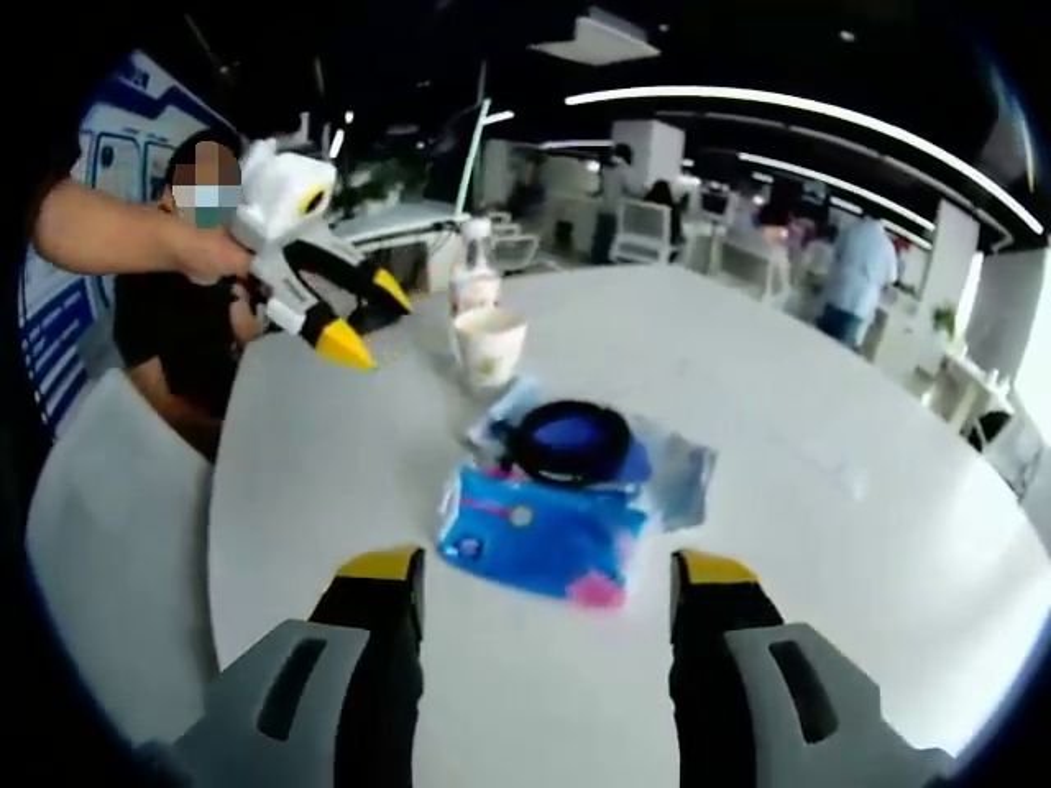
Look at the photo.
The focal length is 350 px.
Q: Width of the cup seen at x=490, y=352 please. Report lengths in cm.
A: 6.4 cm
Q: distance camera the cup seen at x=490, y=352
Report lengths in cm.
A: 32.9 cm
